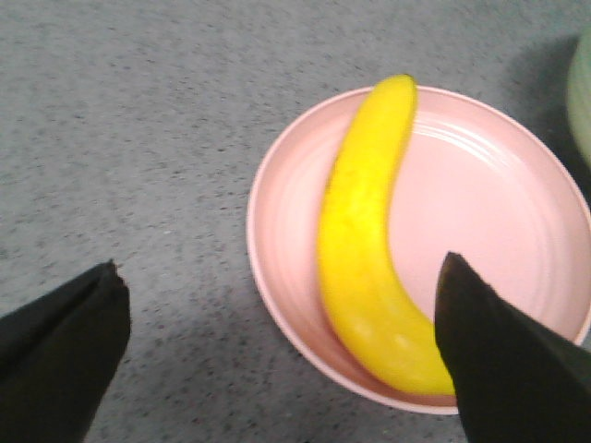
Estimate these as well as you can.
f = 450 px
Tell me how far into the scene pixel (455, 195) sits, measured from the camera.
approximately 11.5 inches
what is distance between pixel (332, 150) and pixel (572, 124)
approximately 5.7 inches
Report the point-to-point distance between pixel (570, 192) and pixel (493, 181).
approximately 1.7 inches
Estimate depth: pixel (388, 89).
approximately 10.9 inches
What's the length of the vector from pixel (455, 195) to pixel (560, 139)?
approximately 3.8 inches
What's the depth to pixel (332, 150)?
approximately 11.7 inches
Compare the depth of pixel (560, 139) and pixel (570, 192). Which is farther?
pixel (560, 139)
